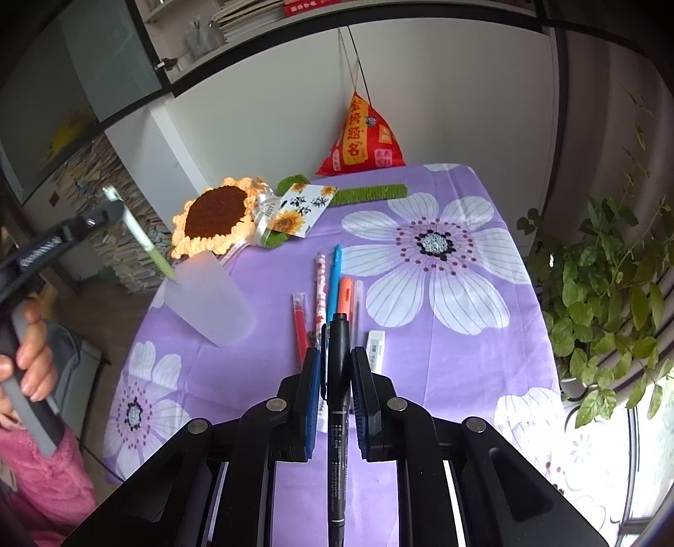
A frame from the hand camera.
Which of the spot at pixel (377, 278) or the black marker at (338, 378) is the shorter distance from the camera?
The black marker at (338, 378)
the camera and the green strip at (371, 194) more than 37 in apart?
No
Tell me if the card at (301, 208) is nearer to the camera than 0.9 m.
Yes
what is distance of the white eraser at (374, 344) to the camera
238 mm
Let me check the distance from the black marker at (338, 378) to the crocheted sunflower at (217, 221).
366 mm
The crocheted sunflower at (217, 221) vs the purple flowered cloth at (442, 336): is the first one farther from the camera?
Yes
